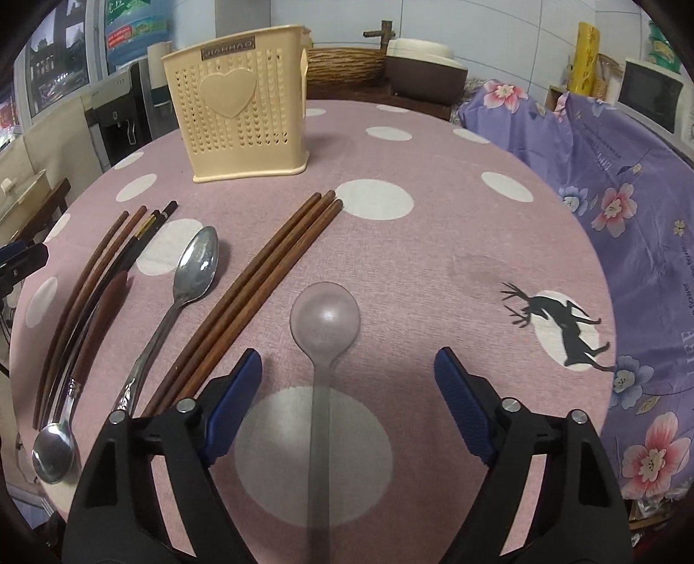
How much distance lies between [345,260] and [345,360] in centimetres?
7.1

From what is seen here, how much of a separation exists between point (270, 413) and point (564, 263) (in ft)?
0.842

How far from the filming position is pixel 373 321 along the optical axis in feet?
0.476

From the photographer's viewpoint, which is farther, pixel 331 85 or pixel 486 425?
pixel 331 85

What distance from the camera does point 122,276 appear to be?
14.8 centimetres

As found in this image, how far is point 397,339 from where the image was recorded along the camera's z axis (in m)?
0.137

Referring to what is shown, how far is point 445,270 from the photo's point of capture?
6.77 inches

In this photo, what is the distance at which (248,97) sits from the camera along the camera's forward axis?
0.188m

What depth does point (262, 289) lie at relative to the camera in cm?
15.2

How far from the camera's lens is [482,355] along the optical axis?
5.11 inches

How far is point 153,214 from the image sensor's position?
0.206m

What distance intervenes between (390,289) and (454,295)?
0.042m

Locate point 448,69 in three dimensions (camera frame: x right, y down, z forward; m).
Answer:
(0.261, -0.542, 0.489)

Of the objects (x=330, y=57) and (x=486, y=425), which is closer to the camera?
(x=486, y=425)

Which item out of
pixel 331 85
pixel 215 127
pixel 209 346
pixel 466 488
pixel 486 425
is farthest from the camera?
pixel 331 85

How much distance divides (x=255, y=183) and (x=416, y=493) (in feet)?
0.906

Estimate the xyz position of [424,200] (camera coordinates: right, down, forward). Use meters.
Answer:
(0.071, -0.073, 0.229)
